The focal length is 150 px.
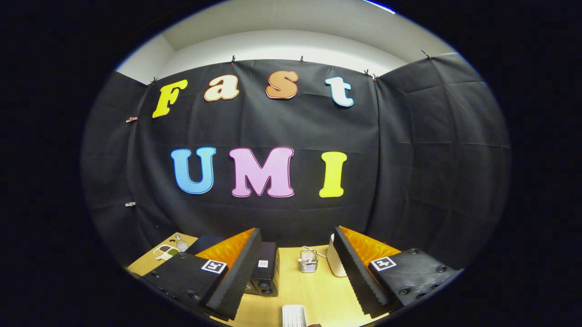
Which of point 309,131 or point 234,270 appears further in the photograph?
point 309,131

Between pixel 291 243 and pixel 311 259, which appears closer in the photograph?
pixel 311 259

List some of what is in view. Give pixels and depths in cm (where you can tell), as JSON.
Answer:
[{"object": "wooden table", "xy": [318, 290]}, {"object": "small wire basket", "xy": [308, 260]}, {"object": "small divided dish", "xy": [166, 251]}, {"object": "toaster oven", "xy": [266, 272], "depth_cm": 31.2}, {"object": "white ridged tray", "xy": [294, 315]}, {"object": "black cloth wall", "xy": [409, 159], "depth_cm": 68.8}]

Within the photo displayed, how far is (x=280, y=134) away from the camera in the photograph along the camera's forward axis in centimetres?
78.7

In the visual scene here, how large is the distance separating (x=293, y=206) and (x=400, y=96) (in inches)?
42.17

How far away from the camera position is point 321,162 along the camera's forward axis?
0.828 metres

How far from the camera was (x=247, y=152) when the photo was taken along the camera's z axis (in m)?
0.765

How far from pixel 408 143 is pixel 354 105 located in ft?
1.474

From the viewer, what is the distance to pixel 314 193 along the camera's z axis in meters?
0.825

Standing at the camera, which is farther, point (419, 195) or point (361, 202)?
point (361, 202)

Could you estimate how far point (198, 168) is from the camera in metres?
0.729

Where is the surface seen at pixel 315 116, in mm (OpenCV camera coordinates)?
(117, -352, 812)

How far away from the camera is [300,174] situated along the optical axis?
0.812m

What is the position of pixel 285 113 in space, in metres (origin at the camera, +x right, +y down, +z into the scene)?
(-0.054, -0.365, 0.785)

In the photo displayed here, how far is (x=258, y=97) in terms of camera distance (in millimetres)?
750

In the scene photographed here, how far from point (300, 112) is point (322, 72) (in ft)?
1.356

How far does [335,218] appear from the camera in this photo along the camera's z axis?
84.9 centimetres

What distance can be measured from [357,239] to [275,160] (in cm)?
71.1
